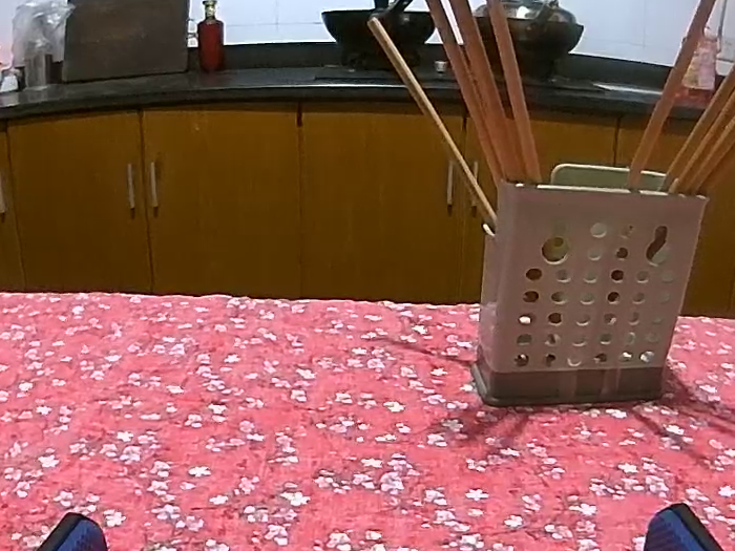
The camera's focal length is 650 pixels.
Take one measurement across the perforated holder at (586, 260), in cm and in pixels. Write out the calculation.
Physical size: about 15.7 cm
Edges: (579, 402), (600, 166)
Size in pixels = sqrt((600 - 579)^2 + (402 - 166)^2) = 237 px
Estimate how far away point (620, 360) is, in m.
0.405
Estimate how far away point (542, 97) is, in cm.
141.8
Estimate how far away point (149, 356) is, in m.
0.450
